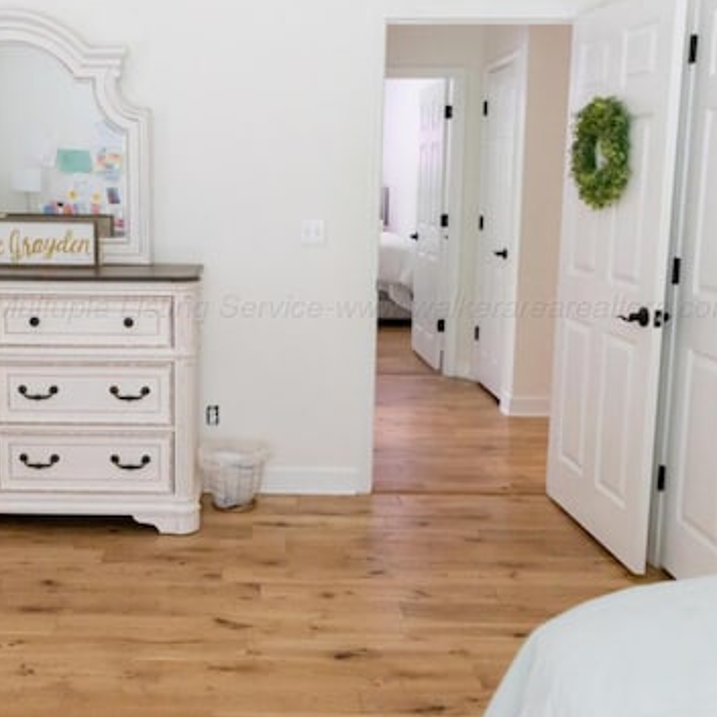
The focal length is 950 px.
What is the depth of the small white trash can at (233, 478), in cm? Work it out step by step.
Opposite edges: (232, 438), (232, 510)
True size ~ 29.4 cm
Apparent size = 510 - 438 = 72 px
Distance from the camera = focal length * true size / apparent size = 950 * 29.4 / 72 = 387.9 cm
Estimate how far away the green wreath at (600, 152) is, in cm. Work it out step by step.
Opposite edges: (601, 96), (599, 210)
True size ~ 40.5 cm
Apparent size = sqrt((601 - 599)**2 + (210 - 96)**2) = 114 px
Distance from the camera = focal length * true size / apparent size = 950 * 40.5 / 114 = 337.5 cm
